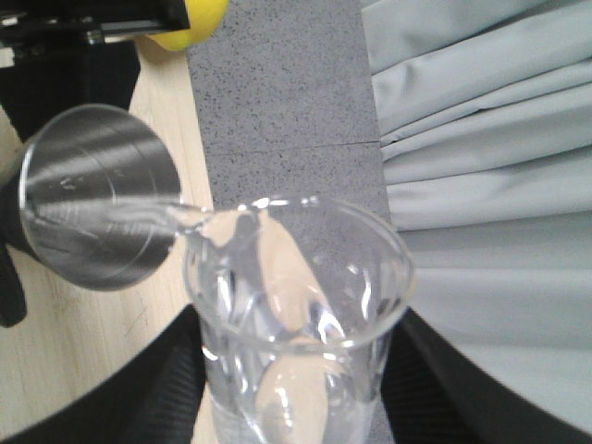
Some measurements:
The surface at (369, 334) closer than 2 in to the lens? no
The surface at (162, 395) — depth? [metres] 0.078 m
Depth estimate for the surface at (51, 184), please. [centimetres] 11.8 cm
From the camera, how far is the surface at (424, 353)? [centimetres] 8.8 cm
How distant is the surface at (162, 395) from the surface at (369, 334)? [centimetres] 3.7 cm
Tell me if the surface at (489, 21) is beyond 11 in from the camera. yes
